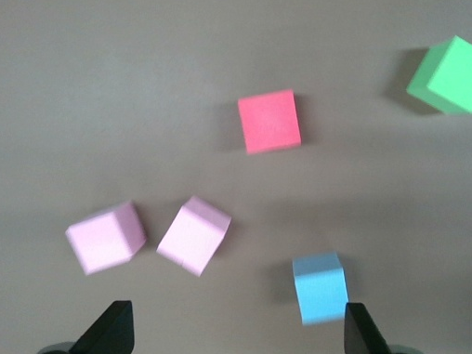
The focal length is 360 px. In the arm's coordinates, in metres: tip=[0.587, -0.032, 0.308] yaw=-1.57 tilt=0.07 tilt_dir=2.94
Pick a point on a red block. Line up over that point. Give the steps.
Red block: pixel (268, 120)
Going straight down, the gripper lands at: (257, 196)
Offset right in the image: about 0.018 m
Offset up in the image: about 0.097 m
Image right, in the arm's axes = (cos(yaw), sin(yaw)) = (cos(-1.57), sin(-1.57)) = (0.001, -1.000)
Image up, in the arm's axes = (-sin(yaw), cos(yaw)) = (1.000, 0.001)
Move = offset right * image right + offset up * image up = 0.018 * (0.001, -1.000) + 0.097 * (1.000, 0.001) = (0.097, -0.018) m
Target = tip + move = (0.587, -0.032) + (0.097, -0.018) = (0.684, -0.050) m
Distance to move = sqrt(0.097^2 + (-0.018)^2) = 0.099 m
Lined up before moving (within 0.02 m)? 0.099 >= 0.02, so no
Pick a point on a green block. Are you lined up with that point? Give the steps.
Green block: pixel (452, 74)
Going straight down, the gripper lands at: (257, 196)
Offset right in the image: about 0.217 m
Offset up in the image: about 0.142 m
Image right, in the arm's axes = (cos(yaw), sin(yaw)) = (cos(-1.57), sin(-1.57)) = (0.001, -1.000)
Image up, in the arm's axes = (-sin(yaw), cos(yaw)) = (1.000, 0.001)
Move = offset right * image right + offset up * image up = 0.217 * (0.001, -1.000) + 0.142 * (1.000, 0.001) = (0.142, -0.217) m
Target = tip + move = (0.587, -0.032) + (0.142, -0.217) = (0.729, -0.249) m
Distance to move = sqrt(0.142^2 + (-0.217)^2) = 0.259 m
Lined up (within 0.02 m)? 0.259 >= 0.02, so no
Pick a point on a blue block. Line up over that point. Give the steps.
Blue block: pixel (320, 287)
Going straight down, the gripper lands at: (257, 196)
Offset right in the image: about 0.076 m
Offset up in the image: about -0.104 m
Image right, in the arm's axes = (cos(yaw), sin(yaw)) = (cos(-1.57), sin(-1.57)) = (0.001, -1.000)
Image up, in the arm's axes = (-sin(yaw), cos(yaw)) = (1.000, 0.001)
Move = offset right * image right + offset up * image up = 0.076 * (0.001, -1.000) + (-0.104) * (1.000, 0.001) = (-0.104, -0.076) m
Target = tip + move = (0.587, -0.032) + (-0.104, -0.076) = (0.483, -0.108) m
Distance to move = sqrt((-0.104)^2 + (-0.076)^2) = 0.129 m
Lined up before moving (within 0.02 m)? 0.129 >= 0.02, so no
